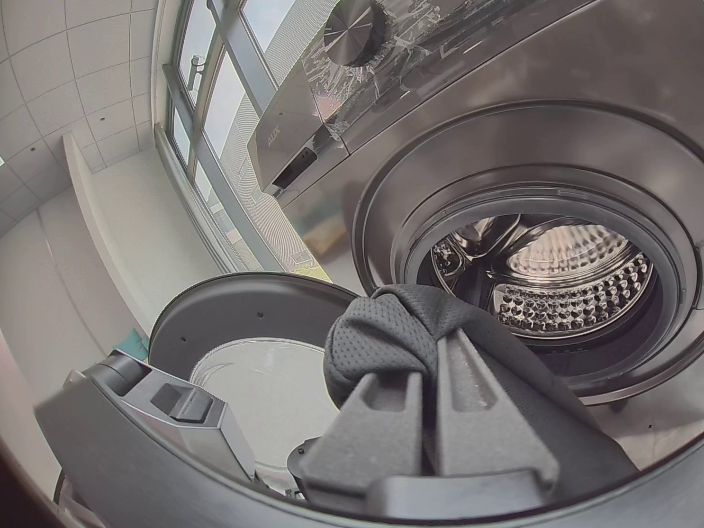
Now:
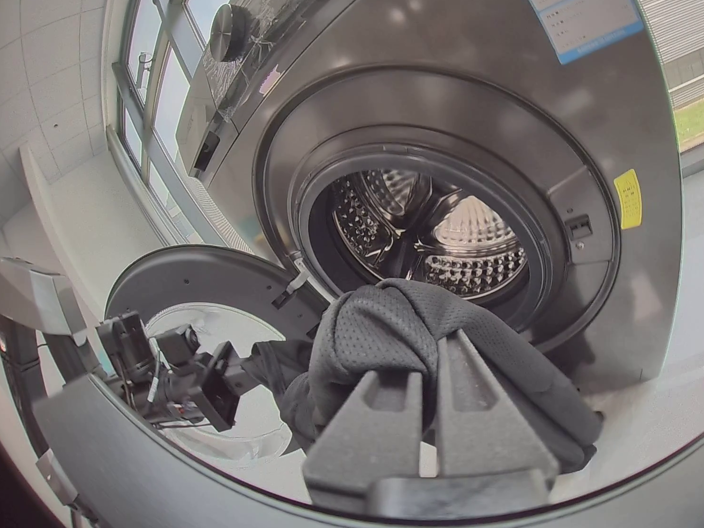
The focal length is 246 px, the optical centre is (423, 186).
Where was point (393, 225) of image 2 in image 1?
[466, 251]
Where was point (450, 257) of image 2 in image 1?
[527, 287]
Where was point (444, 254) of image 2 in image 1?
[520, 284]
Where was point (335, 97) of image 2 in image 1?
[505, 128]
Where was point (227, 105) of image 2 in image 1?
[339, 119]
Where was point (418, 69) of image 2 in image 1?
[620, 112]
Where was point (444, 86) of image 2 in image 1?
[641, 133]
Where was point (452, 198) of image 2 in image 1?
[538, 229]
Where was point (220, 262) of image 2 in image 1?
[298, 293]
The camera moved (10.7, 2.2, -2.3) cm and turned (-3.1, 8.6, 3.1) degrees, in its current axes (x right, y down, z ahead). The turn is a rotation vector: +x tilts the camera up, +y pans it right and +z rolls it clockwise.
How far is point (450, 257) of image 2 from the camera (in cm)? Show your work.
In image 1: (527, 287)
Lens distortion: too large to triangulate
Estimated depth ≈ 61.2 cm
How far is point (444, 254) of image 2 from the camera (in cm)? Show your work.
In image 1: (520, 284)
Lens distortion: too large to triangulate
Estimated depth ≈ 61.3 cm
